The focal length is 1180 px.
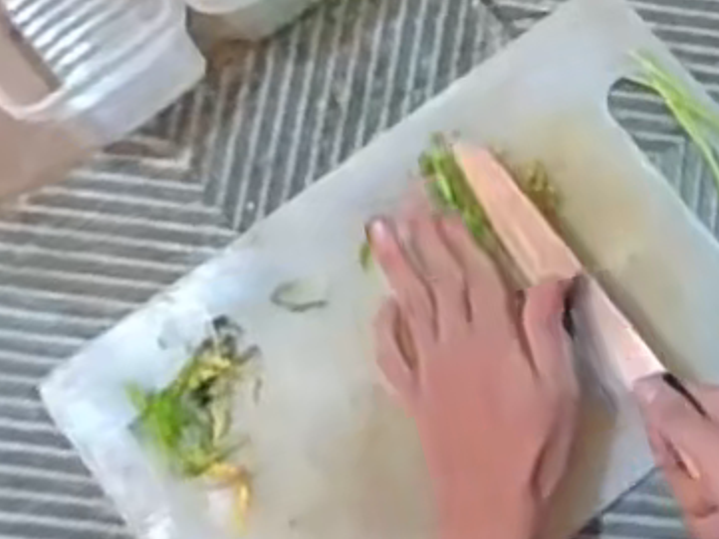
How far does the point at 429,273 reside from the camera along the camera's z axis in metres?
0.652

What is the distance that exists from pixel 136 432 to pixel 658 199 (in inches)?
12.35

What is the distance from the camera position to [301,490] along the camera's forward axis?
26.73 inches

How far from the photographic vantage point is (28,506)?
720 millimetres

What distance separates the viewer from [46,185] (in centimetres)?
76.5

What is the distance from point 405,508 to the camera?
663 millimetres

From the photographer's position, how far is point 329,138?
2.384 feet

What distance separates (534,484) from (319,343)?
166 mm

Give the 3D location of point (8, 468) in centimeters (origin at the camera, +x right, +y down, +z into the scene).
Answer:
(-18.2, 10.7, 72.7)

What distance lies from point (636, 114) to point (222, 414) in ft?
0.949

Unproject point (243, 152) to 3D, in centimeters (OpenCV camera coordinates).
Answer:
(-6.4, -7.0, 73.4)

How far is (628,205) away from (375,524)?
0.741 feet

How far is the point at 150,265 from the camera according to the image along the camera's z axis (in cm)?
73.3

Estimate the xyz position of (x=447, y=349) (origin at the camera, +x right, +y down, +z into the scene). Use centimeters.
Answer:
(4.7, 4.2, 63.7)

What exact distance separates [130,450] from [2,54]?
23.8 cm

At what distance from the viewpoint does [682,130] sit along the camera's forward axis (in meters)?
0.679

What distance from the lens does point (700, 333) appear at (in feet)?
2.123

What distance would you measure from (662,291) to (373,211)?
17.2 cm
